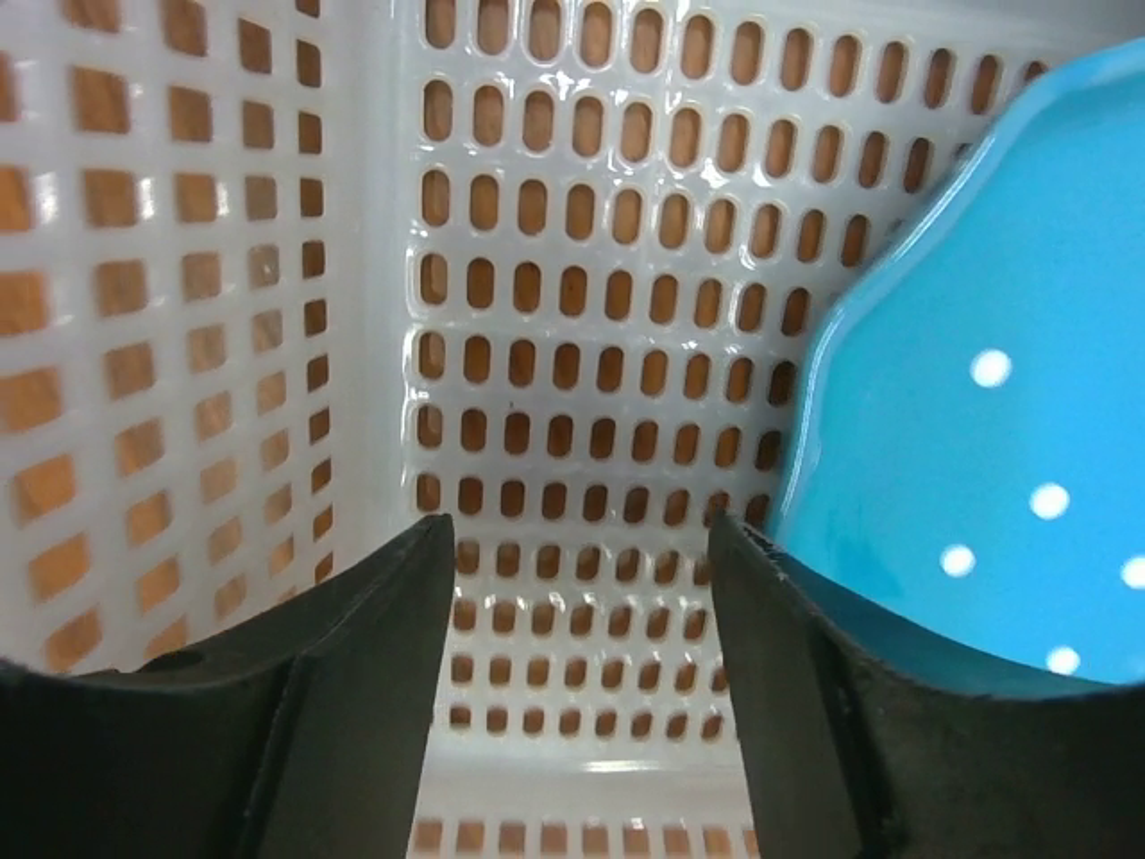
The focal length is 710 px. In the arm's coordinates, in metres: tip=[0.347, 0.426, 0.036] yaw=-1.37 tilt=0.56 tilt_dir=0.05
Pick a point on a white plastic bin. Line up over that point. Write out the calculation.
White plastic bin: at (351, 267)
Spot straight below the gripper: (576, 508)
Gap right in the picture ~ -0.043 m
Gap up in the picture ~ 0.054 m
Picture right, in the arm's axes = (cos(yaw), sin(yaw)) = (cos(-1.37), sin(-1.37)) = (0.199, -0.980)
Picture up, in the arm's axes = (-sin(yaw), cos(yaw)) = (0.980, 0.199)
Move = gap right * picture right + gap up * picture up = -0.043 * (0.199, -0.980) + 0.054 * (0.980, 0.199) = (0.044, 0.053) m
New position = tip + move = (0.347, 0.426) + (0.044, 0.053) = (0.391, 0.479) m
Length of the move = sqrt(0.044**2 + 0.053**2) = 0.069 m
Lined up before the move (within 0.02 m)? 0.069 >= 0.02, so no
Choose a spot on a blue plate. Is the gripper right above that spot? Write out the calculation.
Blue plate: at (963, 487)
Spot straight below the gripper: (576, 508)
Gap right in the picture ~ 0.082 m
Gap up in the picture ~ 0.007 m
Picture right, in the arm's axes = (cos(yaw), sin(yaw)) = (cos(-1.37), sin(-1.37)) = (0.199, -0.980)
Picture up, in the arm's axes = (-sin(yaw), cos(yaw)) = (0.980, 0.199)
Move = gap right * picture right + gap up * picture up = 0.082 * (0.199, -0.980) + 0.007 * (0.980, 0.199) = (0.023, -0.079) m
New position = tip + move = (0.347, 0.426) + (0.023, -0.079) = (0.370, 0.347) m
Length of the move = sqrt(0.023**2 + (-0.079)**2) = 0.082 m
Lined up (within 0.02 m)? 0.082 >= 0.02, so no
